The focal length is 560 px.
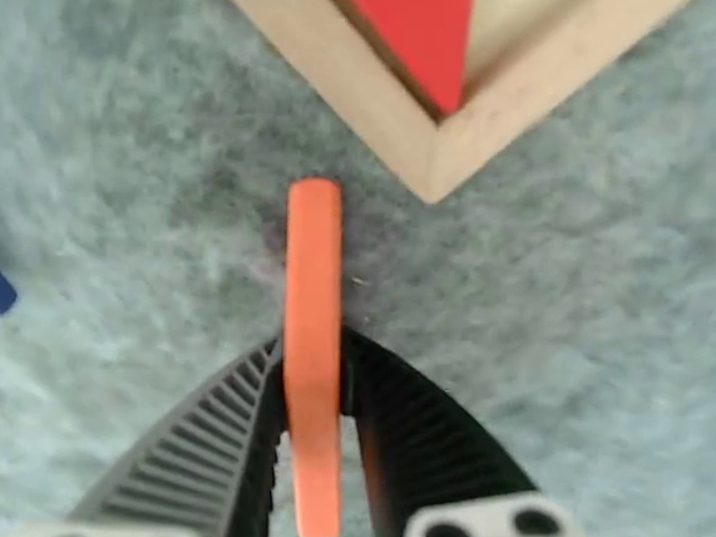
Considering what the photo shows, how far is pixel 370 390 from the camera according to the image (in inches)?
3.99

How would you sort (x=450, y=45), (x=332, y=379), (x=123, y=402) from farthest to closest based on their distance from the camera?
(x=123, y=402) → (x=332, y=379) → (x=450, y=45)

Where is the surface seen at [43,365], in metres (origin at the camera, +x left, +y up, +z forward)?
(0.066, -0.020, 0.119)

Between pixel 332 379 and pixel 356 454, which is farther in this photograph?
pixel 356 454

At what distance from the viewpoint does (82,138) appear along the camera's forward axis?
0.096 meters

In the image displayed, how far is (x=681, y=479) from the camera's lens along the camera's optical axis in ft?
0.493

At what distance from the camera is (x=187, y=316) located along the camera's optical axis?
0.377 feet

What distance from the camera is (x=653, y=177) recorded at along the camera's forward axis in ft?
0.343

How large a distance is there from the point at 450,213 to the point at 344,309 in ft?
0.096

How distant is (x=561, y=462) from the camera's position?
0.144 meters

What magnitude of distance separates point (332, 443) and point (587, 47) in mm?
79

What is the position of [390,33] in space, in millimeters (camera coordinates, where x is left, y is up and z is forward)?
(-5, 33, 79)

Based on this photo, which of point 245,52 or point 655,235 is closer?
point 245,52

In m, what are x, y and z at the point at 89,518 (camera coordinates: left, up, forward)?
(0.036, -0.033, 0.076)

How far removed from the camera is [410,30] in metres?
0.079

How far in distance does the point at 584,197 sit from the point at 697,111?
2.3cm

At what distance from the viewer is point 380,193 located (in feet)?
0.340

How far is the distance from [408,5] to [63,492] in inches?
5.32

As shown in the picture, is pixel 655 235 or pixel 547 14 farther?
pixel 655 235

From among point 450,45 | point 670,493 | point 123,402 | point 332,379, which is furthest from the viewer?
point 670,493

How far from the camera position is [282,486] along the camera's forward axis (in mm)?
142

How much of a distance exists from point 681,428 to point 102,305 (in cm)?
13.7

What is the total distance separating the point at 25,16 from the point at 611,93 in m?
0.094
